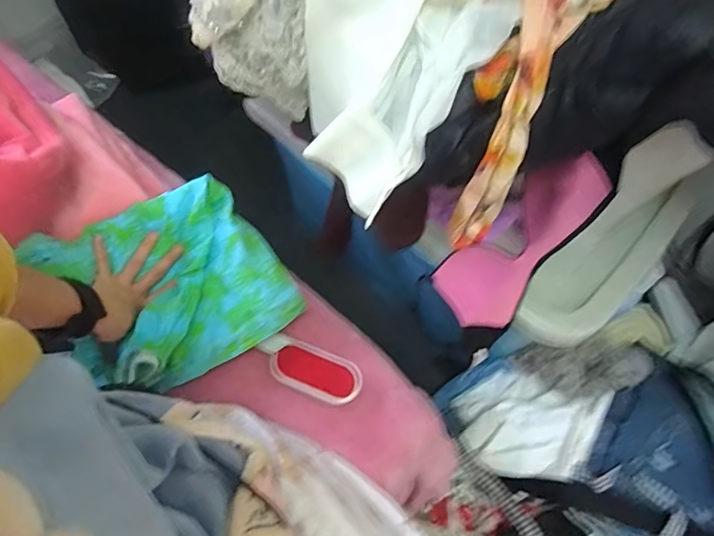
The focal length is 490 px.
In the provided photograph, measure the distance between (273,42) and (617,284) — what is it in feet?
1.98

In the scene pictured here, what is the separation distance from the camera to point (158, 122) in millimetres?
1366

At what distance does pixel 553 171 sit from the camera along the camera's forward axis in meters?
0.57

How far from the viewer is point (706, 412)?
2.771ft

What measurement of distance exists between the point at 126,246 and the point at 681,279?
3.691ft

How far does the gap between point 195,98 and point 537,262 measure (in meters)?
1.09

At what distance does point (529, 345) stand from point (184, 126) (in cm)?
107.4

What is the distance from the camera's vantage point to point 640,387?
866 millimetres

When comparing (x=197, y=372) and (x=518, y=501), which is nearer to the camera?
(x=197, y=372)

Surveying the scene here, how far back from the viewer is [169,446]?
0.38m

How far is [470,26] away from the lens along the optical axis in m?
0.41

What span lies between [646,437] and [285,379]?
623 mm

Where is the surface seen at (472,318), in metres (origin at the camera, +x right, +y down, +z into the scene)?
(0.170, 0.074, 0.720)

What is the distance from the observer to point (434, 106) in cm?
43.5

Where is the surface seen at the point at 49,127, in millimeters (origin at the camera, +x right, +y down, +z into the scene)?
(-386, -176, 616)

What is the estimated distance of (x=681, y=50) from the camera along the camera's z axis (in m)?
0.36

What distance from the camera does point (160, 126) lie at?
53.93 inches

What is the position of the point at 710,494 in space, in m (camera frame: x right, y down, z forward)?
(0.560, 0.359, 0.777)

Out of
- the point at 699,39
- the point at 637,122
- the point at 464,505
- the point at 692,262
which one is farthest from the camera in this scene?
the point at 692,262

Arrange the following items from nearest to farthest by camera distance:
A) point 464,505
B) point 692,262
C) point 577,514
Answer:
1. point 577,514
2. point 464,505
3. point 692,262

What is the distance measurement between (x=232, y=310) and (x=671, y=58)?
49.9 cm

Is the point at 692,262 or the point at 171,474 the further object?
the point at 692,262
